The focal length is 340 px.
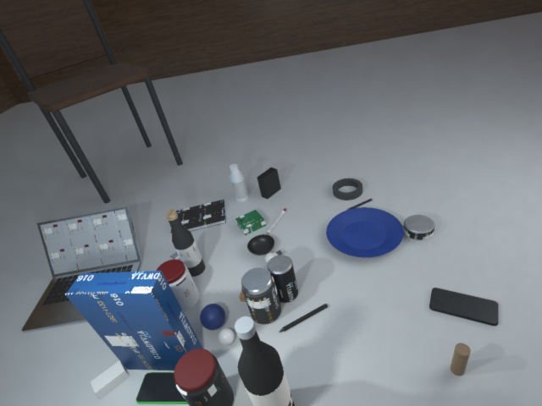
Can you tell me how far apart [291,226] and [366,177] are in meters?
0.381

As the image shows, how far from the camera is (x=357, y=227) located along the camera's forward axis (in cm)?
109.2

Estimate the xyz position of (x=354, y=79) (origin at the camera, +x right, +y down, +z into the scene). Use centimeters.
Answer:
(55.2, -82.1, 225.3)

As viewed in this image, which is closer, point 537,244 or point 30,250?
point 537,244

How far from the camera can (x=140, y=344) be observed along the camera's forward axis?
0.758 metres

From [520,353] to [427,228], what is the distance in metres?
0.377

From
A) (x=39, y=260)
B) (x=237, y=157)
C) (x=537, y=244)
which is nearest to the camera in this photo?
(x=537, y=244)

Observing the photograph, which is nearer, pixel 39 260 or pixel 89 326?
pixel 89 326

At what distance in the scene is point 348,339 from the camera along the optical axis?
0.799m

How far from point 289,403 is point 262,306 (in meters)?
0.226

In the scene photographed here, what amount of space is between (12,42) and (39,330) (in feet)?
3.925

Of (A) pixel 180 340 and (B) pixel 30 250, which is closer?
(A) pixel 180 340

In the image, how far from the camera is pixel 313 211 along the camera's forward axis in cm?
120.9

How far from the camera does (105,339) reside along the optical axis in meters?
0.763

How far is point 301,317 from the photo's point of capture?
857 millimetres

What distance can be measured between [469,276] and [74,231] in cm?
119.4

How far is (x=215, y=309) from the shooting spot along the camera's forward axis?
0.860 meters

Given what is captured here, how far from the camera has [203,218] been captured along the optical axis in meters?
1.269

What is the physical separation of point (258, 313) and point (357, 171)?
2.488 ft

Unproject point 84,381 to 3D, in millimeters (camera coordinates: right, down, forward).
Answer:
(-458, 438, 836)

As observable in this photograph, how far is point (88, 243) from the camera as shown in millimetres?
1136

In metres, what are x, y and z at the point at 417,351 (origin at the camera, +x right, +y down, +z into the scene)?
(0.322, 0.326, 0.747)

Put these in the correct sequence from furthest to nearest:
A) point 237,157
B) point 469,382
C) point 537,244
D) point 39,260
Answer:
1. point 237,157
2. point 39,260
3. point 537,244
4. point 469,382
